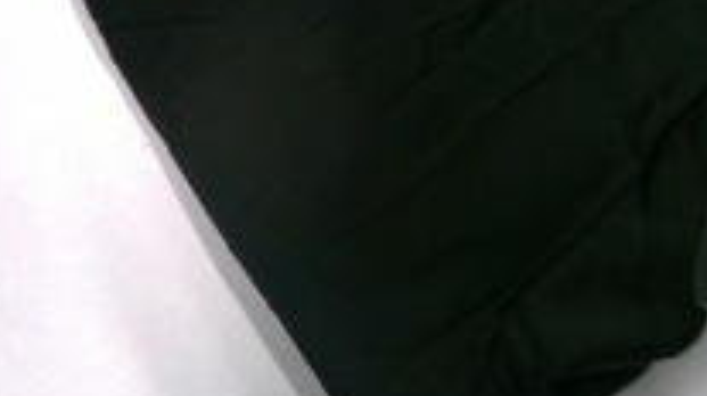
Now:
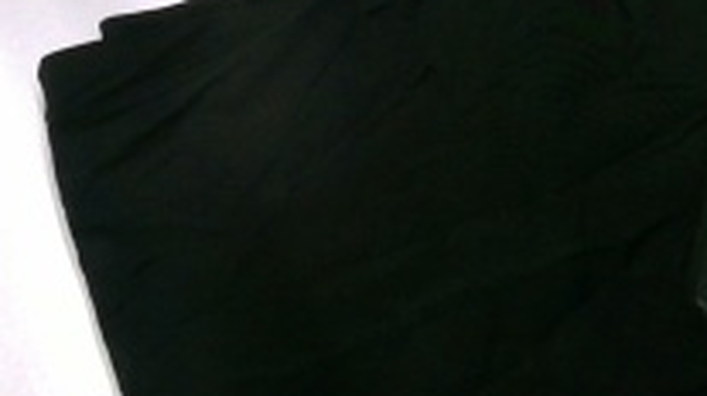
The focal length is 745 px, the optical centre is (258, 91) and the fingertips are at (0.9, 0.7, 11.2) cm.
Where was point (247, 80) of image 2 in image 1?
out of view
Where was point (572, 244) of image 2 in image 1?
out of view
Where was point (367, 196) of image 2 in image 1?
out of view
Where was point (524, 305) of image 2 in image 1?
[447, 30]
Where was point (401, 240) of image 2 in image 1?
[355, 5]
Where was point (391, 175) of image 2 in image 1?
out of view
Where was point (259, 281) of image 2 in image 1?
[250, 40]
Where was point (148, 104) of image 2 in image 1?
out of view
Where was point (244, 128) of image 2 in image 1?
out of view
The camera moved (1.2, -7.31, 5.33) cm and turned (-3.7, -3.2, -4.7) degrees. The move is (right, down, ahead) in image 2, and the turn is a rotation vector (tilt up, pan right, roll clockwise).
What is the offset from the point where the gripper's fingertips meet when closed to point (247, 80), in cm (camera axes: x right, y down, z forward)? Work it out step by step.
Match in image 1: out of view, so can't triangulate
Depth by eye ~ 20.1 cm
Right of the camera = (x - centre x) * depth / focal length = (247 - 258) * 20.1 / 745 = -0.3 cm
Down from the camera = (y - centre y) * depth / focal length = (80 - 91) * 20.1 / 745 = -0.3 cm
Offset = (right, down, depth) - fingertips = (-0.3, -0.3, 20.1) - (0.9, 0.7, 11.2) = (-1.2, -1.0, 8.9) cm
Between the fingers? no
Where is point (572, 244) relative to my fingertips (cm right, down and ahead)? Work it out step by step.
Match in image 1: out of view, so can't triangulate
Depth by eye ~ 16.5 cm
Right of the camera = (x - centre x) * depth / focal length = (572 - 258) * 16.5 / 745 = 7.0 cm
Down from the camera = (y - centre y) * depth / focal length = (244 - 91) * 16.5 / 745 = 3.4 cm
Offset = (right, down, depth) - fingertips = (7.0, 3.4, 16.5) - (0.9, 0.7, 11.2) = (6.1, 2.7, 5.3) cm
Between the fingers? no
